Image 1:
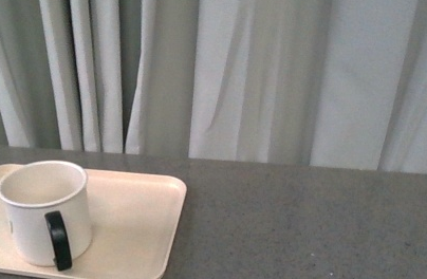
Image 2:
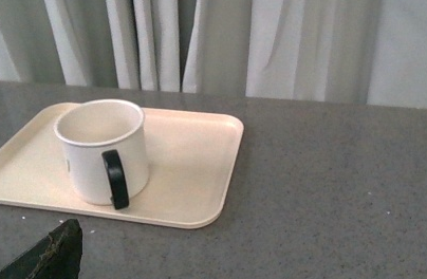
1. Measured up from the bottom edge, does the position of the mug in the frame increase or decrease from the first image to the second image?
increase
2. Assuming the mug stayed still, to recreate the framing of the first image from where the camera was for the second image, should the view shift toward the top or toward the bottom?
toward the top
